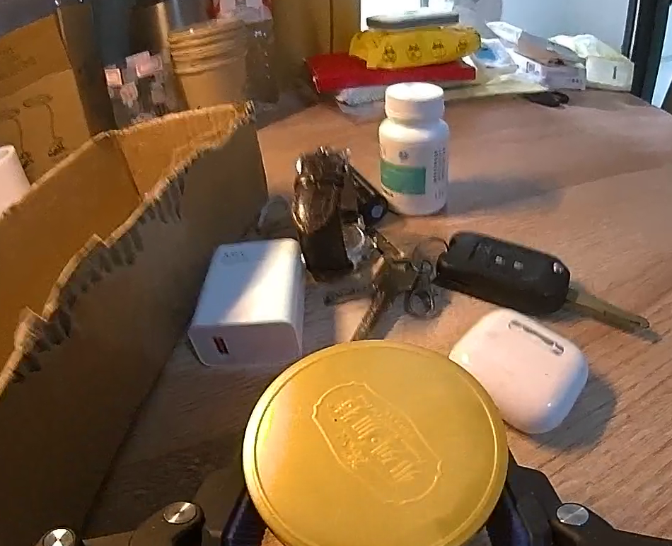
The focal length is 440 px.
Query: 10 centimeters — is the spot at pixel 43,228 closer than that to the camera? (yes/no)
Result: No.
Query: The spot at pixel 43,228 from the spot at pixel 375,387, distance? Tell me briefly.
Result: Around 24 centimeters.
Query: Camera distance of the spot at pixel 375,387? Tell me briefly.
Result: Somewhere near 9 centimeters.
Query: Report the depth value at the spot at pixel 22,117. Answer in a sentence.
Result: The depth is 30 centimeters.
